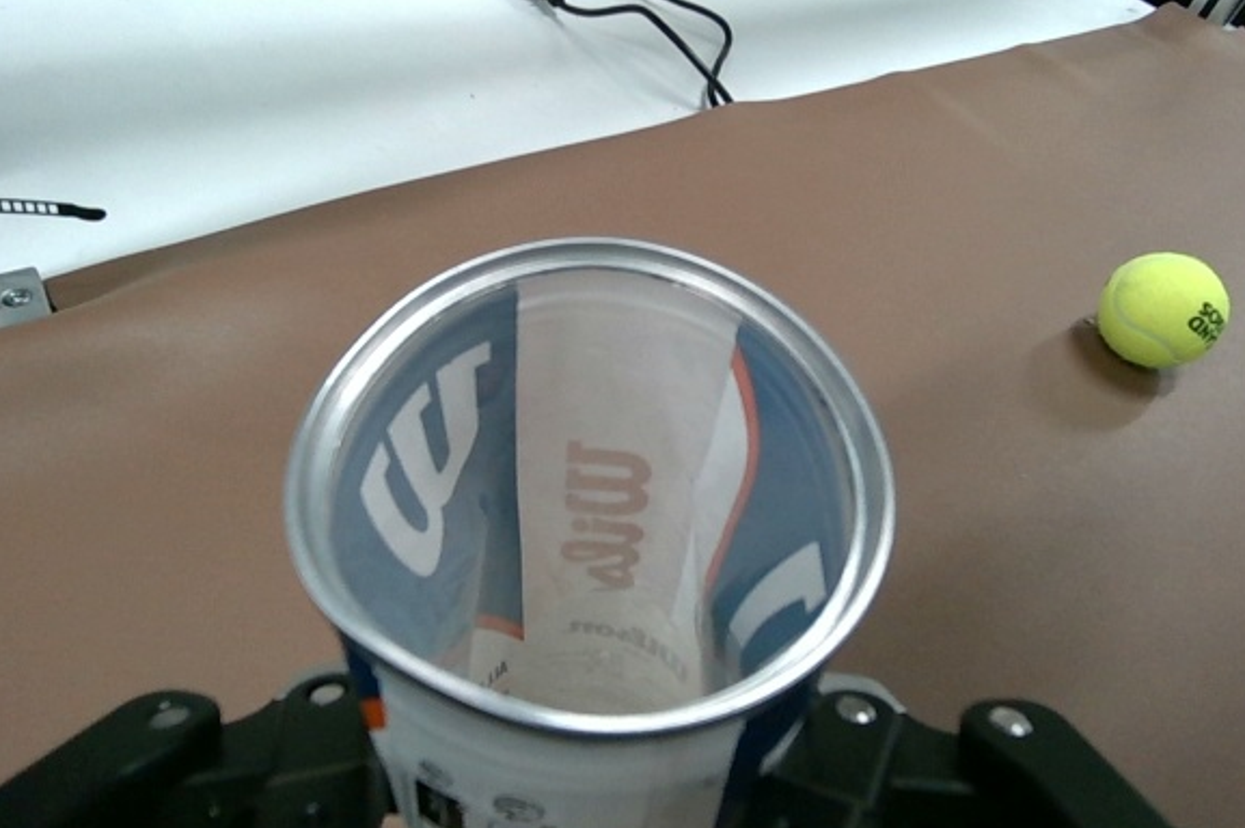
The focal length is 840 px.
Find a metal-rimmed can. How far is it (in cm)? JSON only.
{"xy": [587, 490], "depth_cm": 15.9}
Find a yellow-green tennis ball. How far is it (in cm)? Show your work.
Pixel: (1164, 302)
Opposite edges: (1163, 253), (1163, 367)
Span in the image = 367 − 253 = 114 px
Physical span ≈ 6.5 cm
Depth = focal length × physical span ÷ span in the image = 840 × 6.5 ÷ 114 = 47.9 cm
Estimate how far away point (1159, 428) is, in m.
0.461
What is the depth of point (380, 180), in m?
0.503
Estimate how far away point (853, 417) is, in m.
0.129
